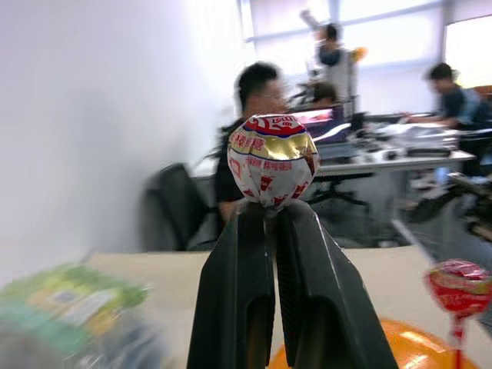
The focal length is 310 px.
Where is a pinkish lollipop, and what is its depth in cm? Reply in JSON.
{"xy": [271, 159], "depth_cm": 8.2}
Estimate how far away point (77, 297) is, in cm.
47.3
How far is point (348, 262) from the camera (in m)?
0.068
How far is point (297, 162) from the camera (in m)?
0.082
